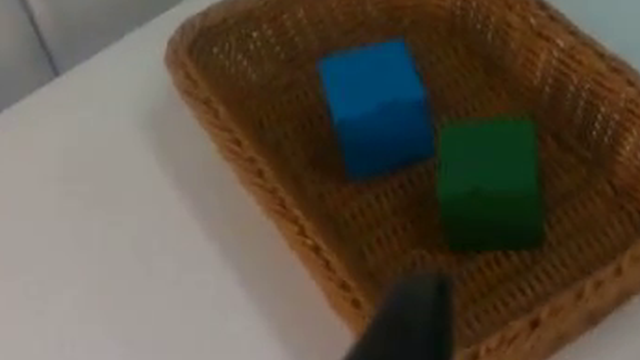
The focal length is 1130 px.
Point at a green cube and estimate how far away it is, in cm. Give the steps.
Pixel: (490, 197)
Endpoints: (483, 121), (493, 249)
Apparent size = √((493 - 483)² + (249 - 121)²) = 128 px
Actual size ≈ 6.5 cm
Distance from the camera = focal length × actual size / apparent size = 1130 × 6.5 / 128 = 57.4 cm
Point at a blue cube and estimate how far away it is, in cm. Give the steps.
Pixel: (375, 91)
Endpoints: (361, 46), (396, 167)
Apparent size = √((396 - 361)² + (167 - 46)²) = 126 px
Actual size ≈ 7.0 cm
Distance from the camera = focal length × actual size / apparent size = 1130 × 7.0 / 126 = 62.8 cm
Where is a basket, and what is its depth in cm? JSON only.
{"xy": [639, 184], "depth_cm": 59.4}
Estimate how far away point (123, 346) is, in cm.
57.4
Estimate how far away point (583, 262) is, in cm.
57.5
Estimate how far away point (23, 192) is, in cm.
65.5
